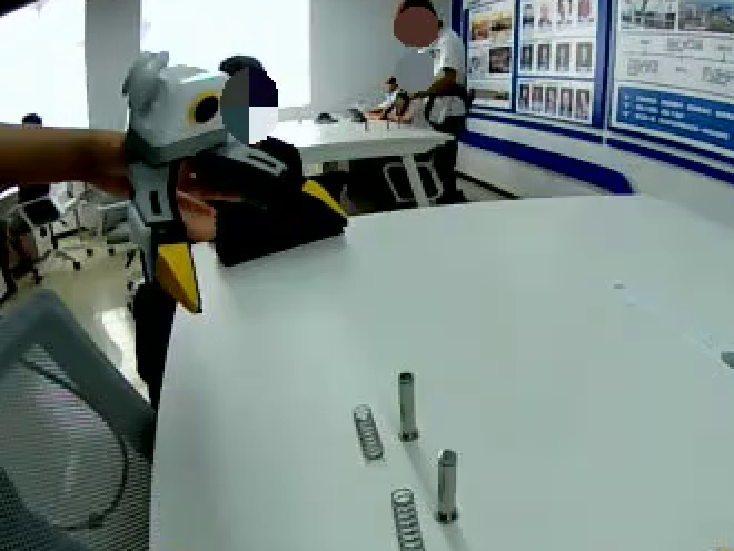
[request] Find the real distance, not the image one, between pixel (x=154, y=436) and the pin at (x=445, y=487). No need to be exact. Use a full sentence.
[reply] The segment joining pixel (x=154, y=436) and the pin at (x=445, y=487) has a length of 0.30 m.
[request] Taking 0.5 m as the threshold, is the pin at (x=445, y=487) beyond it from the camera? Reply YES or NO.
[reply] NO
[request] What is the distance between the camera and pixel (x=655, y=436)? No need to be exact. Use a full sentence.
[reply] Measured from the camera, pixel (x=655, y=436) is 0.32 m away.
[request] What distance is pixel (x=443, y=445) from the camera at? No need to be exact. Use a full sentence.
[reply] Pixel (x=443, y=445) has a depth from the camera of 0.35 m.
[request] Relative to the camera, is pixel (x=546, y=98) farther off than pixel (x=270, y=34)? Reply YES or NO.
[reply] NO
